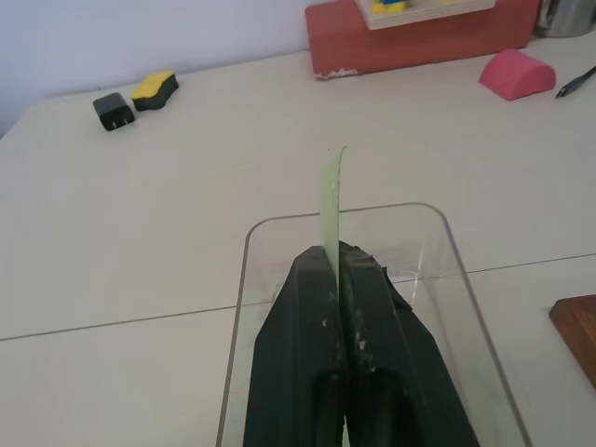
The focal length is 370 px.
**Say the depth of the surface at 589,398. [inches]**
The camera is separated from the surface at 589,398 by 7.6 inches.

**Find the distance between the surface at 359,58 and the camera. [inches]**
The surface at 359,58 is at a depth of 19.5 inches.

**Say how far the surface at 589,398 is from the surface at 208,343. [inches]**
The segment joining the surface at 589,398 and the surface at 208,343 has a length of 8.7 inches.

